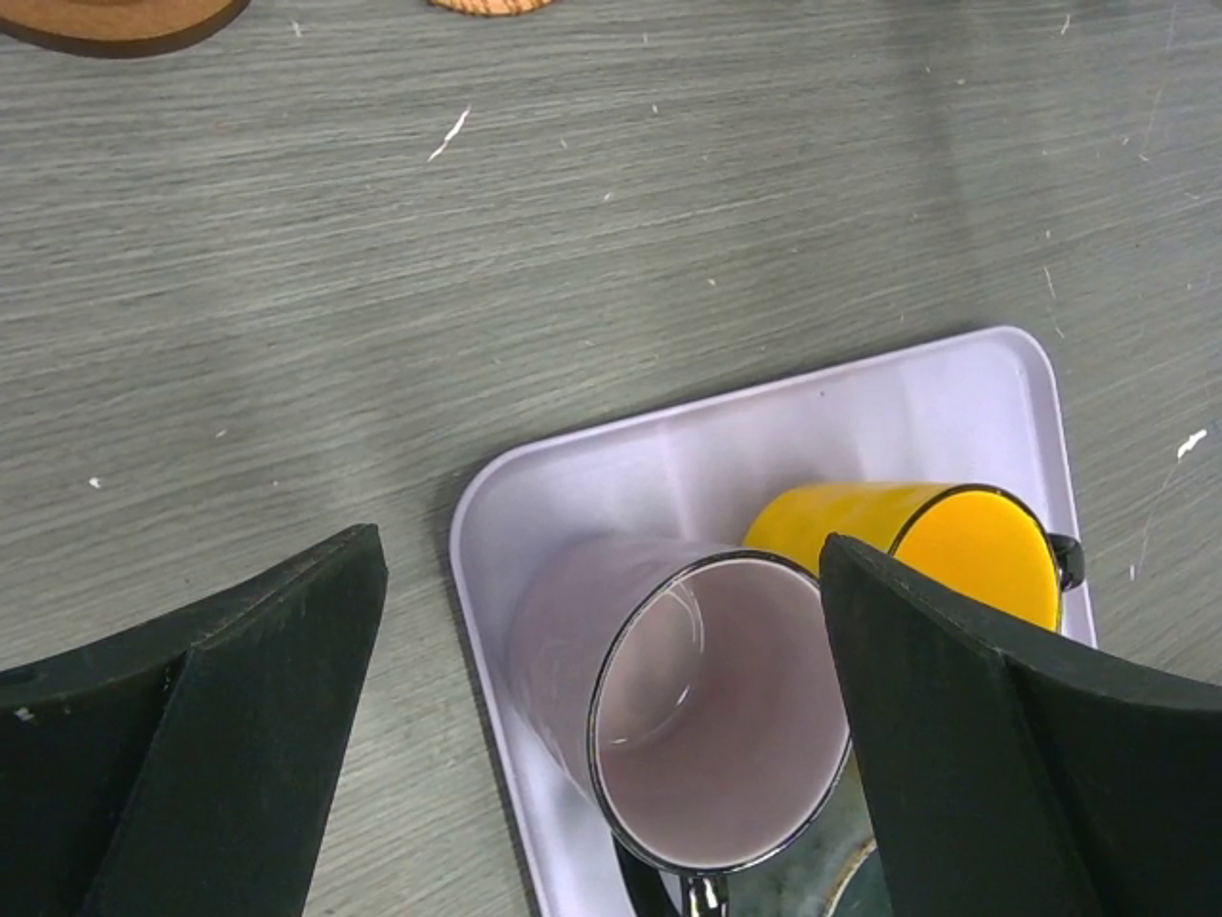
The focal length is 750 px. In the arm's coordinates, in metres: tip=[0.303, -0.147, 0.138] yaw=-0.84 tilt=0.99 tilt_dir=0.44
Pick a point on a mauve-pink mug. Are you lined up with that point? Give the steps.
Mauve-pink mug: at (673, 673)
Spot straight below the gripper: (466, 526)
Error right in the picture ~ 0.079 m
Error up in the picture ~ -0.055 m
Picture right, in the arm's axes = (cos(yaw), sin(yaw)) = (cos(-0.84), sin(-0.84)) = (0.667, -0.745)
Picture up, in the arm's axes = (-sin(yaw), cos(yaw)) = (0.745, 0.667)
Move = error right * picture right + error up * picture up = 0.079 * (0.667, -0.745) + (-0.055) * (0.745, 0.667) = (0.012, -0.096) m
New position = tip + move = (0.303, -0.147) + (0.012, -0.096) = (0.315, -0.243) m
Distance to move = sqrt(0.012**2 + (-0.096)**2) = 0.097 m
Lined up (within 0.02 m)? 0.097 >= 0.02, so no
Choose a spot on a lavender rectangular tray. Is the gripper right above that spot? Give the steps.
Lavender rectangular tray: at (957, 409)
Spot straight below the gripper: (466, 526)
Error right in the picture ~ 0.236 m
Error up in the picture ~ 0.054 m
Picture right, in the arm's axes = (cos(yaw), sin(yaw)) = (cos(-0.84), sin(-0.84)) = (0.667, -0.745)
Picture up, in the arm's axes = (-sin(yaw), cos(yaw)) = (0.745, 0.667)
Move = error right * picture right + error up * picture up = 0.236 * (0.667, -0.745) + 0.054 * (0.745, 0.667) = (0.198, -0.140) m
New position = tip + move = (0.303, -0.147) + (0.198, -0.140) = (0.501, -0.287) m
Distance to move = sqrt(0.198**2 + (-0.140)**2) = 0.242 m
Lined up (within 0.02 m)? 0.242 >= 0.02, so no
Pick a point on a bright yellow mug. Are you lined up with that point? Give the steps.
Bright yellow mug: at (969, 535)
Spot straight below the gripper: (466, 526)
Error right in the picture ~ 0.157 m
Error up in the picture ~ -0.001 m
Picture right, in the arm's axes = (cos(yaw), sin(yaw)) = (cos(-0.84), sin(-0.84)) = (0.667, -0.745)
Picture up, in the arm's axes = (-sin(yaw), cos(yaw)) = (0.745, 0.667)
Move = error right * picture right + error up * picture up = 0.157 * (0.667, -0.745) + (-0.001) * (0.745, 0.667) = (0.104, -0.118) m
New position = tip + move = (0.303, -0.147) + (0.104, -0.118) = (0.407, -0.265) m
Distance to move = sqrt(0.104**2 + (-0.118)**2) = 0.157 m
Lined up (within 0.02 m)? 0.157 >= 0.02, so no
